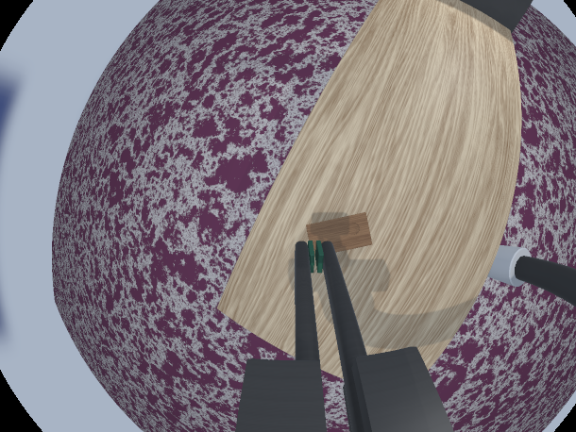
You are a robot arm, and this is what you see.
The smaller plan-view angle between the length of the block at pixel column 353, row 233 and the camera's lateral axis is 11°.
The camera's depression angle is 75°.
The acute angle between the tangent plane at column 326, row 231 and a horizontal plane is 0°.
